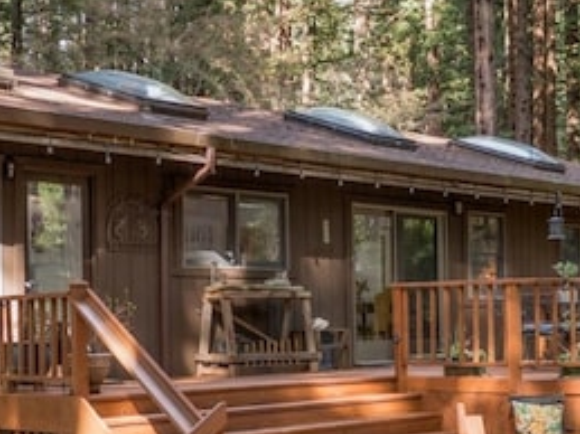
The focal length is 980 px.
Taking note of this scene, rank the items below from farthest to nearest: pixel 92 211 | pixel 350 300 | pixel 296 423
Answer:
pixel 350 300 → pixel 92 211 → pixel 296 423

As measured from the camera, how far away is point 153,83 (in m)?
10.6

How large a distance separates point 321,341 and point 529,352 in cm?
222

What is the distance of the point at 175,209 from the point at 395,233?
2.93m

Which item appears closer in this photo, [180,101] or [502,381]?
[502,381]

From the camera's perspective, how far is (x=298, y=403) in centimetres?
777

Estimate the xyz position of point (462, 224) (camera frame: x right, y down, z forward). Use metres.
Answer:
(2.12, 0.09, 12.02)

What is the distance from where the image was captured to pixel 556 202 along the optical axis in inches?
468

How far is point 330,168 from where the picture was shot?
9.93 m

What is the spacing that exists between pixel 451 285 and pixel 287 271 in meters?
2.51

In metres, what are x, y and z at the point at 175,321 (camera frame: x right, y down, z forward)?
(-1.06, 0.99, 9.48)

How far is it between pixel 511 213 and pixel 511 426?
16.9 ft

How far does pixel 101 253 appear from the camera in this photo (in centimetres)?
904

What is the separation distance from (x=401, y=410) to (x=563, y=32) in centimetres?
1691

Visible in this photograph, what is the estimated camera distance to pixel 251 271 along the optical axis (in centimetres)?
942

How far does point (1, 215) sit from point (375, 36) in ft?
54.7

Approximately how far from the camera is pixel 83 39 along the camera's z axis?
19896 millimetres

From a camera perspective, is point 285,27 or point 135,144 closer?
point 135,144

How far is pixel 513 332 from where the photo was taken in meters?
7.95

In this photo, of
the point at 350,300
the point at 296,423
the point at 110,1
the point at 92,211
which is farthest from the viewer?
the point at 110,1

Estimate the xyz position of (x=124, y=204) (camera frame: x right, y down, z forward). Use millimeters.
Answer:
(-1476, -96, 9258)

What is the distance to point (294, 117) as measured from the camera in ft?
39.9

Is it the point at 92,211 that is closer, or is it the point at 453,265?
the point at 92,211
